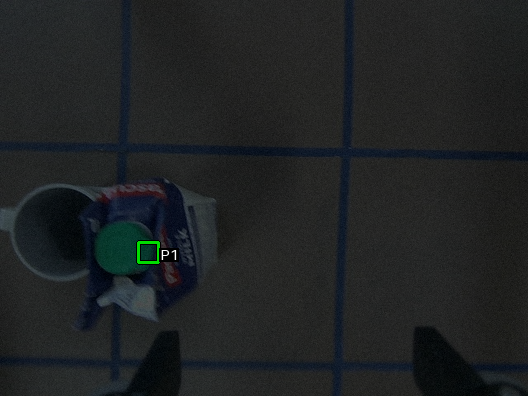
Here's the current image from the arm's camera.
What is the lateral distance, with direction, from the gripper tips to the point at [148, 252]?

Around 81 millimeters left.

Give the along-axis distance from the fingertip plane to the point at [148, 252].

Still 66 millimeters.

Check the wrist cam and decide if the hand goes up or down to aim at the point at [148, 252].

Up, in the camera frame.

